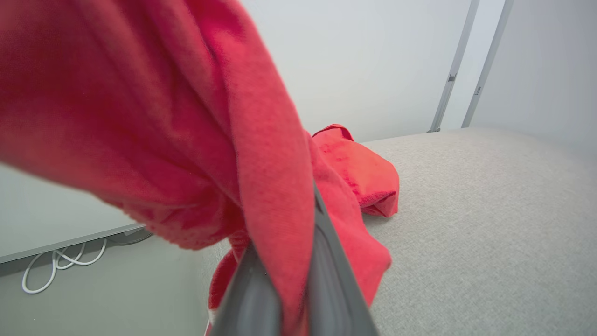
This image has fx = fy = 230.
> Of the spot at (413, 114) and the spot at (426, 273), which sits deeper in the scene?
The spot at (413, 114)
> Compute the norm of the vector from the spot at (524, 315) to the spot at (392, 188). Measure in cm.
16.2 centimeters
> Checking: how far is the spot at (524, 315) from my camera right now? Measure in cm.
18.7 centimeters
